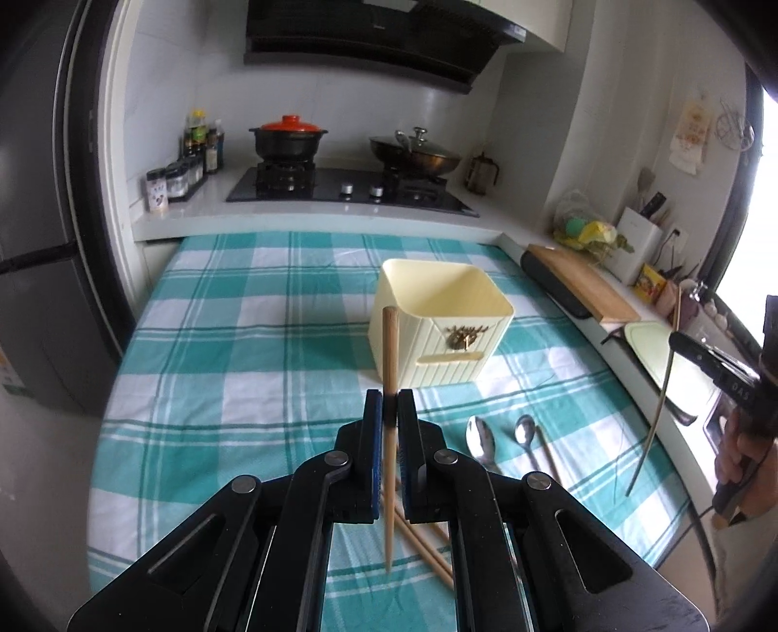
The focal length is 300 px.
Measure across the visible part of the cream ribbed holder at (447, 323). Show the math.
Physical size: about 17.9 cm
Edges: (436, 385), (445, 262)
Size in pixels = sqrt((445 - 436)^2 + (385 - 262)^2) = 123 px
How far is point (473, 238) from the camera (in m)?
0.826
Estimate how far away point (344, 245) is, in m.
0.674
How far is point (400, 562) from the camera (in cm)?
22.3
